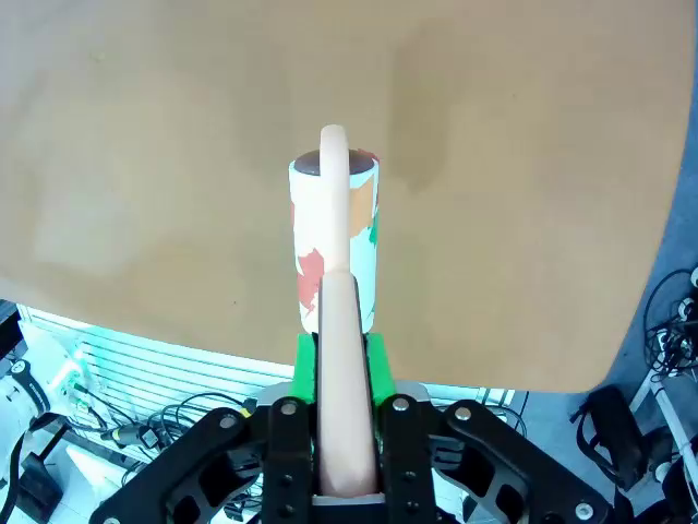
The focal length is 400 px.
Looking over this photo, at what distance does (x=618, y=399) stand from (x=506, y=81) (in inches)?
66.30

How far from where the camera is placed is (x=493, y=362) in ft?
1.378

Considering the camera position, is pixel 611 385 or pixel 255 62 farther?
pixel 611 385

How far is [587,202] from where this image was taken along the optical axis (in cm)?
32.2

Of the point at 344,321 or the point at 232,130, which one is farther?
the point at 232,130

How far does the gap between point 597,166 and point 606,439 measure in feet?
5.123

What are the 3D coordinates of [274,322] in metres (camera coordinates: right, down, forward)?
(-0.086, 0.060, 0.443)

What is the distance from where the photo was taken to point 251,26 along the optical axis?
0.988 ft

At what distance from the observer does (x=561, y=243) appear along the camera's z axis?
34.4 cm

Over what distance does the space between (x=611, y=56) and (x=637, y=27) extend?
45 mm

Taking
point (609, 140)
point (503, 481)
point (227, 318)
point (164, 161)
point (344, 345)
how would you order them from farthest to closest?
point (227, 318) > point (164, 161) > point (609, 140) > point (344, 345) > point (503, 481)

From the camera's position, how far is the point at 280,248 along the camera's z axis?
0.397 meters

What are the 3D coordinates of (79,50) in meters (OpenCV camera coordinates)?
(-0.311, -0.251, 0.327)

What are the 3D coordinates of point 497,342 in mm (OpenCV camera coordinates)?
(161, 79, 406)

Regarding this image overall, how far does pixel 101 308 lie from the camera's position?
49.3 centimetres

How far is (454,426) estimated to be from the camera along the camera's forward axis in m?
0.101

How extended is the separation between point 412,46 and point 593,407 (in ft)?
5.713

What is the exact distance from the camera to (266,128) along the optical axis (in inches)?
13.53

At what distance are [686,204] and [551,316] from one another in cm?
126.0

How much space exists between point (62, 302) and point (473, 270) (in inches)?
23.35

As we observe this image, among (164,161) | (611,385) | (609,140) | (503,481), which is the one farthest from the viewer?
(611,385)

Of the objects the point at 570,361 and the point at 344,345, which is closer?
the point at 344,345

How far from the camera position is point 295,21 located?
29.4cm
